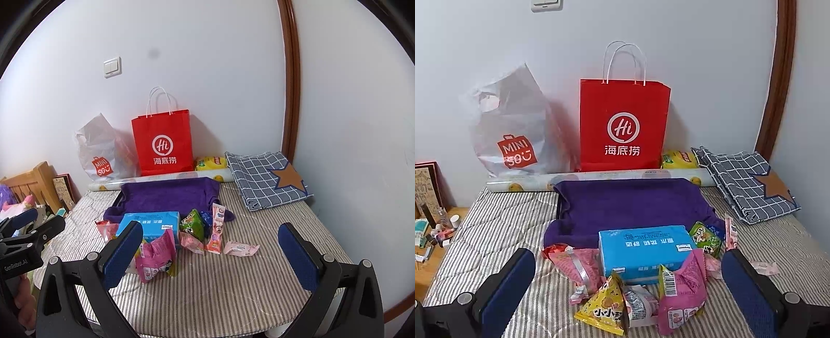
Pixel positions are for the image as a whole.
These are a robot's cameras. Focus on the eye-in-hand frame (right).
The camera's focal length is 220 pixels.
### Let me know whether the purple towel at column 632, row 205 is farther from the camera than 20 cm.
yes

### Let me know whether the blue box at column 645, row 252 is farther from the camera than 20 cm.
yes

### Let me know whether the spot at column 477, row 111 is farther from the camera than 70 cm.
no

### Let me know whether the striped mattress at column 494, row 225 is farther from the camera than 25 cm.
yes

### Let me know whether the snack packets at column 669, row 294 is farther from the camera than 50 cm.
no

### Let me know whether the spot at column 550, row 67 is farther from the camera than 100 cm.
no

